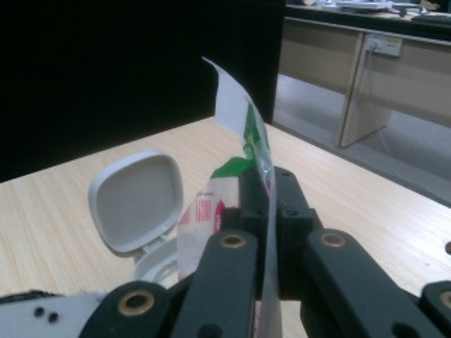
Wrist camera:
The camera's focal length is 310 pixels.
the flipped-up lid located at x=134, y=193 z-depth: 0.231 metres.
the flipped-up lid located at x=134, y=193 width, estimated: 0.074 metres.
